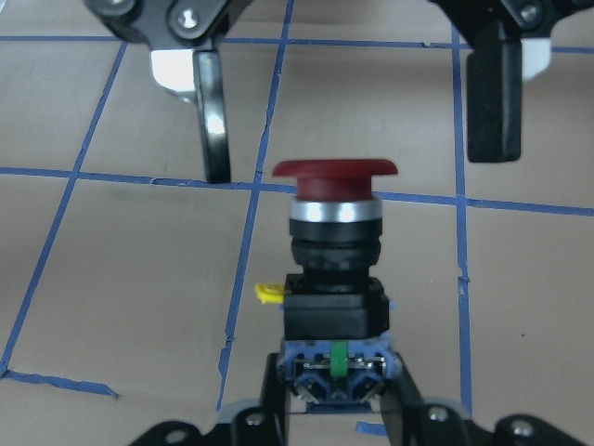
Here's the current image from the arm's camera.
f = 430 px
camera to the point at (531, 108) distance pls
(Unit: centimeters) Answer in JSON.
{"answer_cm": 53.7}
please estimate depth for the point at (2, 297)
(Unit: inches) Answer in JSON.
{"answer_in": 19.4}
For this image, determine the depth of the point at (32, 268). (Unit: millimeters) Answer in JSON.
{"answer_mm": 505}
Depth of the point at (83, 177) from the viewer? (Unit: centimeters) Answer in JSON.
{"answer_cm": 56.0}
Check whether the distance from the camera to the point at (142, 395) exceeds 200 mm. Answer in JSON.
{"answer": true}
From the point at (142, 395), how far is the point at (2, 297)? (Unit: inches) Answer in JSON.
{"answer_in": 8.3}
